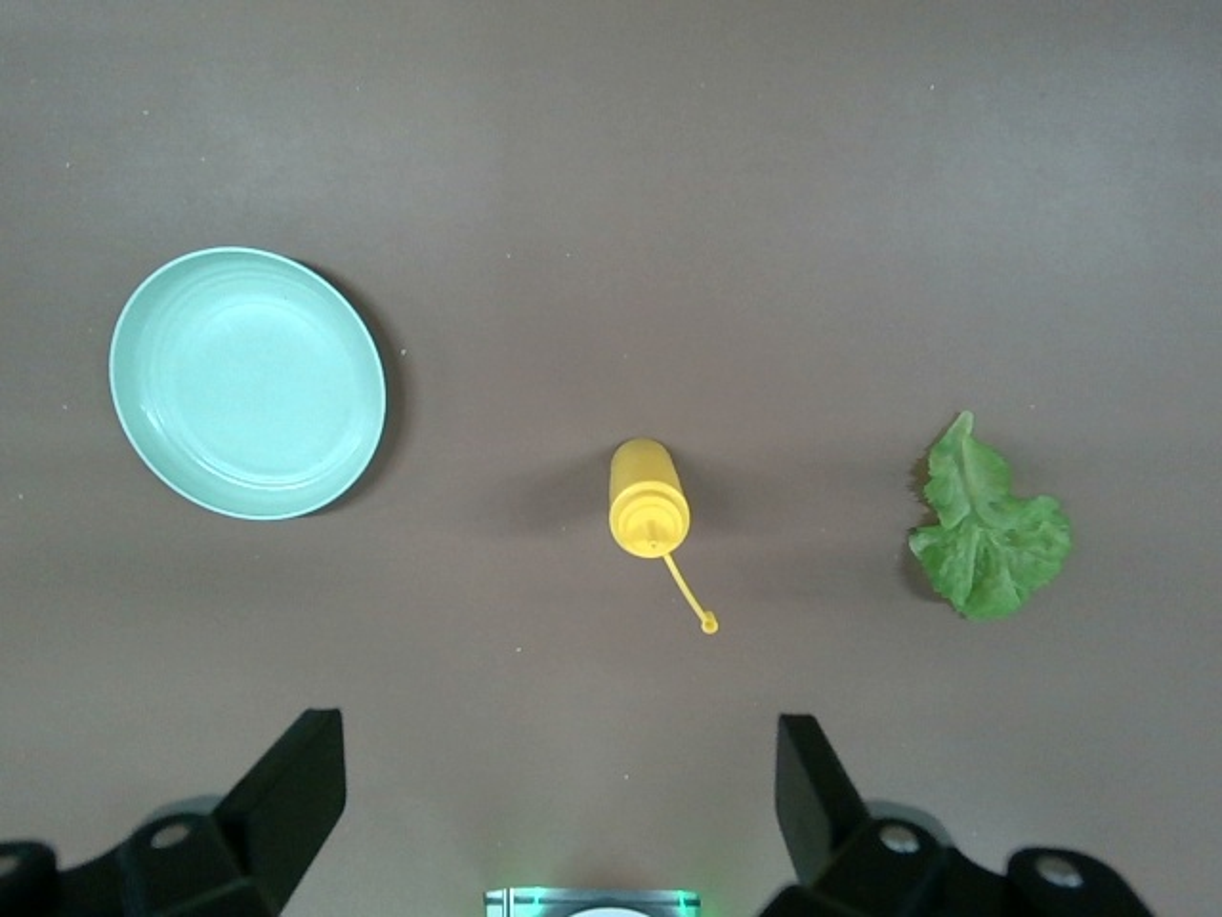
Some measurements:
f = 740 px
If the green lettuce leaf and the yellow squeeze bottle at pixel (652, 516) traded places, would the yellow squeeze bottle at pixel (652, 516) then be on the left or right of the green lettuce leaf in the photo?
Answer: right
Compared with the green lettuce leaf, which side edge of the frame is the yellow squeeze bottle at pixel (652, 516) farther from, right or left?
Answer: right
